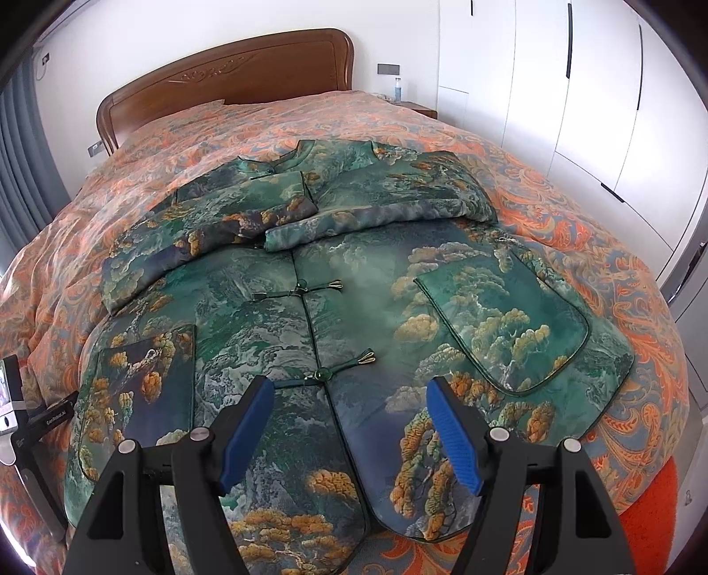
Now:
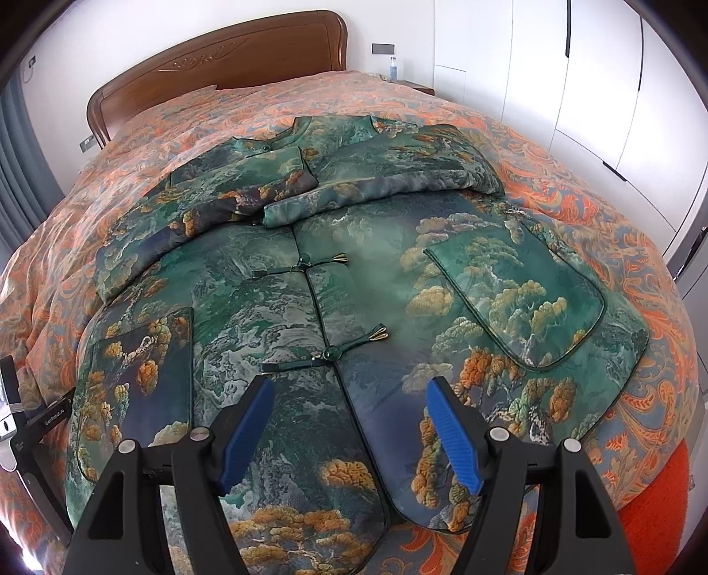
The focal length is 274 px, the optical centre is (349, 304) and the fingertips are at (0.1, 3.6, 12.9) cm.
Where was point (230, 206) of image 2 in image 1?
[234, 229]
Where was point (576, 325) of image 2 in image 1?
[557, 351]
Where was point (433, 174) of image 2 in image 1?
[428, 204]
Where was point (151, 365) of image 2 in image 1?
[155, 376]
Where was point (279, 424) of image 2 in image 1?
[272, 436]
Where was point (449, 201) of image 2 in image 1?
[442, 230]
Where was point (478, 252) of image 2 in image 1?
[465, 281]
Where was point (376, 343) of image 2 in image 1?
[364, 366]
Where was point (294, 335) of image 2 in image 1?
[290, 356]
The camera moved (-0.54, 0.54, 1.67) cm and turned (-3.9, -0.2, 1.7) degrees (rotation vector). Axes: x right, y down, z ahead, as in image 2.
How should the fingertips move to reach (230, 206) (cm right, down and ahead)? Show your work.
In image 1: (234, 229)
Lens distortion: too large to triangulate
Depth by eye: about 27.6 cm
Right of the camera: about -13.5 cm
Down from the camera: about -11.1 cm
From the fingertips = (right, down, depth) - fingertips = (-13.5, -11.1, 27.6) - (0.1, 3.6, 12.9) = (-13.6, -14.7, 14.7) cm
Is that point where the fingertips would close? no
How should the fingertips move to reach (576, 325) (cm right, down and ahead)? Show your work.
In image 1: (557, 351)
Lens distortion: too large to triangulate
Depth by eye: about 16.3 cm
Right of the camera: about 18.3 cm
Down from the camera: about 1.7 cm
From the fingertips = (right, down, depth) - fingertips = (18.3, 1.7, 16.3) - (0.1, 3.6, 12.9) = (18.2, -1.9, 3.4) cm
Is that point where the fingertips would close? no
